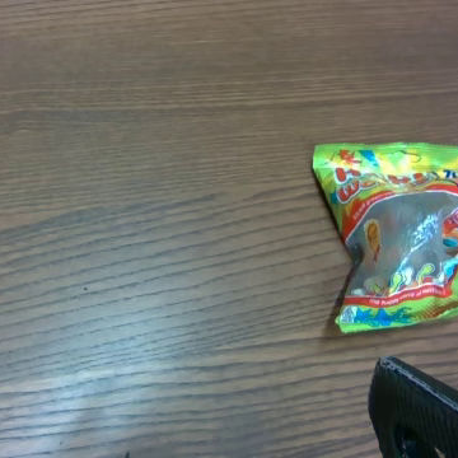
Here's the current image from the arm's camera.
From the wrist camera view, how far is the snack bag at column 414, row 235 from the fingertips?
0.235 m

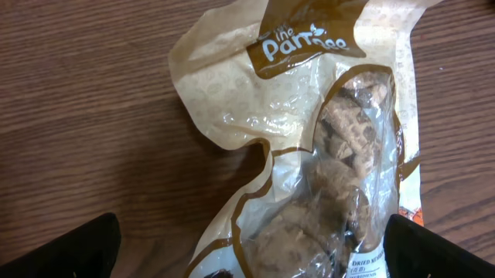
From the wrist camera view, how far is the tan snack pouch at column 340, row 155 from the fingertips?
0.072 m

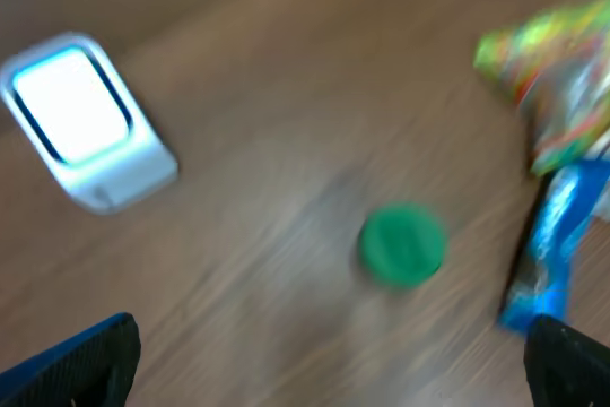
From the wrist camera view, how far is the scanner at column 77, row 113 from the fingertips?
0.317 m

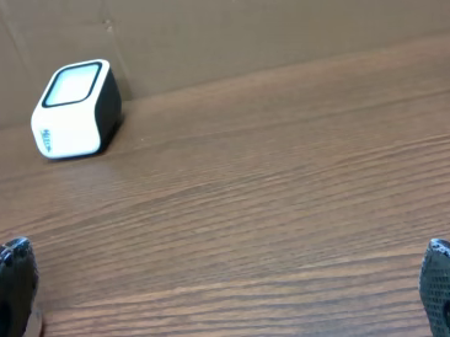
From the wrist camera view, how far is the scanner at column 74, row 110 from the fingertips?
0.440 m

